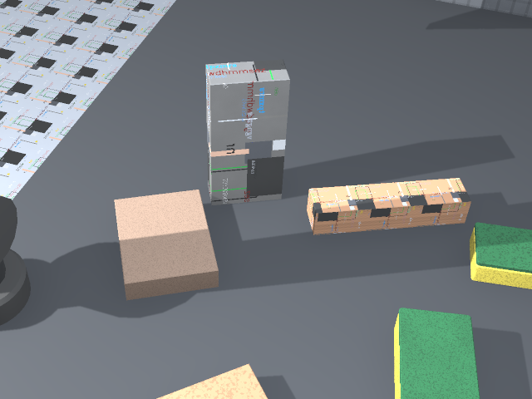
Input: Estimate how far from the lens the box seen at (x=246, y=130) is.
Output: Approx. 32.9 inches.
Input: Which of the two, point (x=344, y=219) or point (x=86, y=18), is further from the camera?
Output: Point (x=86, y=18).
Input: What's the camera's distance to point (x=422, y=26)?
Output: Approx. 48.5 inches.
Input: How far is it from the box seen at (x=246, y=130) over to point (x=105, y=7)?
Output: Approx. 89.8 inches.
